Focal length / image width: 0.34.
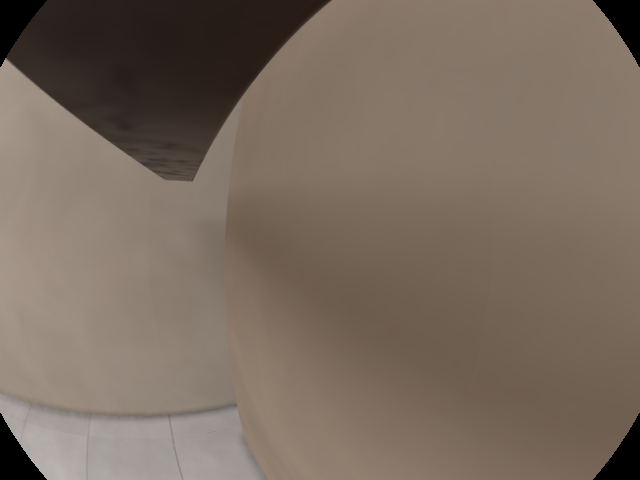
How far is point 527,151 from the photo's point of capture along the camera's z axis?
0.162 feet

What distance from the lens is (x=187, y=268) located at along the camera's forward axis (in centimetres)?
56.0

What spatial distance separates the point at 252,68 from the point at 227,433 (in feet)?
3.335

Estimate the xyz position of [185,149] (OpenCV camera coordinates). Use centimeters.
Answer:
(-7.5, -5.0, 9.9)

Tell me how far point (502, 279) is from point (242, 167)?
1.220 feet

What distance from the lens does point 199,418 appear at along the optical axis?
0.593 metres

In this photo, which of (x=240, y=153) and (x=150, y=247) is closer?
(x=240, y=153)

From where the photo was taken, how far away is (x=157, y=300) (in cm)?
51.4

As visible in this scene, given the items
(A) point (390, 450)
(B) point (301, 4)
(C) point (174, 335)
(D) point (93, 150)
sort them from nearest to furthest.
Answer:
(B) point (301, 4), (A) point (390, 450), (D) point (93, 150), (C) point (174, 335)

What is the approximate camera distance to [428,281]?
3.47 inches

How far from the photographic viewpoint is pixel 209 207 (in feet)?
1.865

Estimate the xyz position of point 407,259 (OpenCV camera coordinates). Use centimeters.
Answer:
(4.1, 0.9, 9.8)

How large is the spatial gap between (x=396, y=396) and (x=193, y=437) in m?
0.939

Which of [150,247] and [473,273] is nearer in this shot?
[473,273]

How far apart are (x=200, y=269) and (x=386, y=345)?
0.620 meters

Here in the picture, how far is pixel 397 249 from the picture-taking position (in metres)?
0.103

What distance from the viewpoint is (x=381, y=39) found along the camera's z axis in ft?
0.324

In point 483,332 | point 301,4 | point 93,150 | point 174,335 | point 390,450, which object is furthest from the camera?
point 174,335

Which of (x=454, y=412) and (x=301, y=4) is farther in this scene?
(x=454, y=412)

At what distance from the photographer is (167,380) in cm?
54.5

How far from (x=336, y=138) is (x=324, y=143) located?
0.014m

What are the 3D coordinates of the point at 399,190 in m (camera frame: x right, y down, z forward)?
(0.039, -0.024, 0.101)

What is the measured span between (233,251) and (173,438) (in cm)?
83.8
